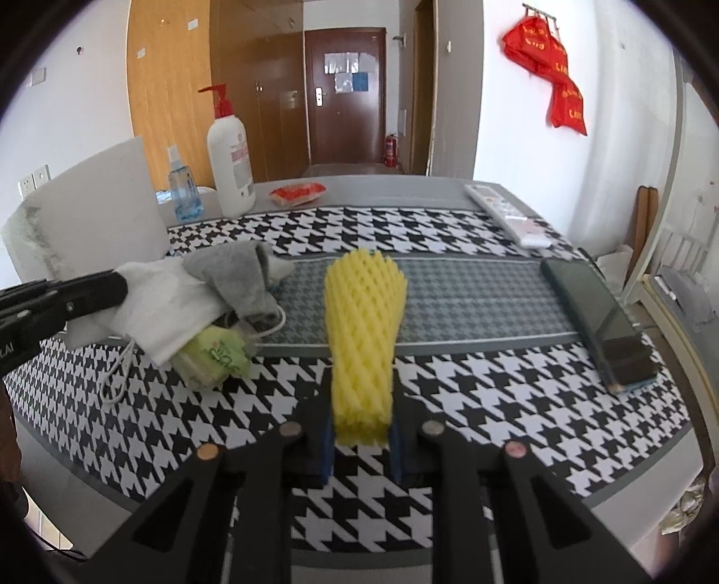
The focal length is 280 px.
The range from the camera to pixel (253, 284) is 14.5 centimeters.
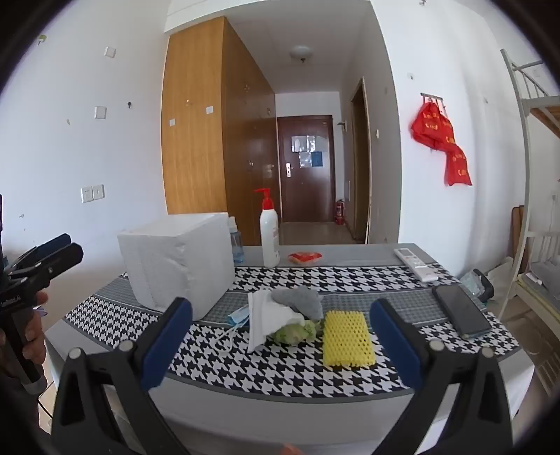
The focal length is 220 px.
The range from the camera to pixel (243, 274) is 52.6 centimeters.
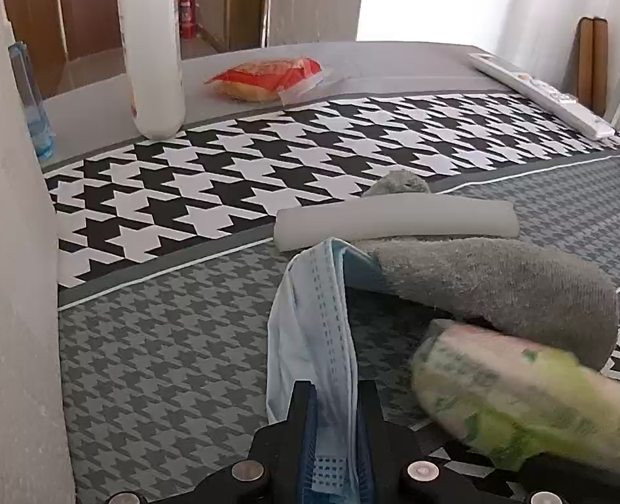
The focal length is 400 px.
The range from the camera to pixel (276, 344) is 12.3 centimeters.
